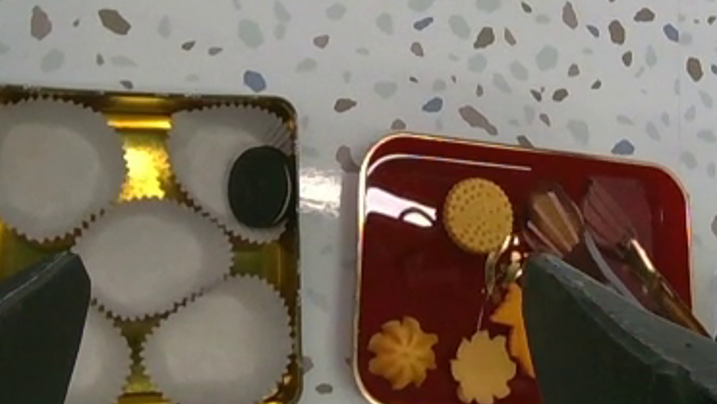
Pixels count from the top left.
the red tray at (441, 314) side-to-side offset ... 7.1 centimeters right.
range to the cookies at (480, 215) from gripper tips ... 35.0 centimeters.
left or right the gold tray at (153, 169) ... Left.
